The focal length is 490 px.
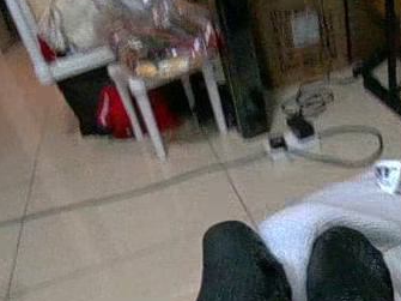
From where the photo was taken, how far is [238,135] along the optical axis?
1414mm

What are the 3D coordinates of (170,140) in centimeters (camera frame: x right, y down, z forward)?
(-8.7, -2.7, 149.7)

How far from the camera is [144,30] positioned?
126.7 centimetres

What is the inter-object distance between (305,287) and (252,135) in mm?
1308

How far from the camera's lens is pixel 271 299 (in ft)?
0.222

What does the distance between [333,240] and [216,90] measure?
1321mm

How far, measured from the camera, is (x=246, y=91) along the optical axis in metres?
1.339

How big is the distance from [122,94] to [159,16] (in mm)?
331

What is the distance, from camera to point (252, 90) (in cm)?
134.1

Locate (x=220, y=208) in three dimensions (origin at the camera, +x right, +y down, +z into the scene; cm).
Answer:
(4.9, 13.5, 112.8)

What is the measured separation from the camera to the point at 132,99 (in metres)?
1.523

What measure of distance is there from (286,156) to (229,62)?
0.293 meters

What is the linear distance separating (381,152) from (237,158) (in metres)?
0.371

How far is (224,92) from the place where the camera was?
1445 mm

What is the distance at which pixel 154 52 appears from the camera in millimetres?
1290

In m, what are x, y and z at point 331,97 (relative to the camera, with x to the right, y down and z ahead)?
(0.400, -0.160, 1.473)

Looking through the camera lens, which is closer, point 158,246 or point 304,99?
point 158,246

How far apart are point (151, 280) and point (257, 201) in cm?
30.6

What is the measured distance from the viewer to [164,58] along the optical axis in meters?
1.286
